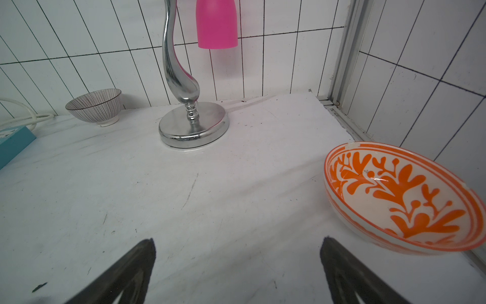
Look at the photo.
**I need the approach-axis distance from the fingertips to the orange-patterned bowl seen at (399, 194). (Unit: centimeters)**
8.9 cm

**Alignment to the striped bowl seen at (95, 106), two components please: lateral and vertical. (Unit: centimeters)**
30.0 cm left, then 0.7 cm up

**The gripper needs to line up with the orange-patterned bowl seen at (399, 194); what side-to-side move does that take, in centimeters?**
18.2 cm right

**To grab the chrome stand seen at (193, 124), do I steer left or right?**
Left

**How far ahead along the tool axis is the striped bowl seen at (95, 106) from the TCP, in centimeters?**
29.4 cm

**Along the gripper's forward direction, how far do the fingertips have left to the chrome stand seen at (193, 124), in centimeters?**
26.7 cm

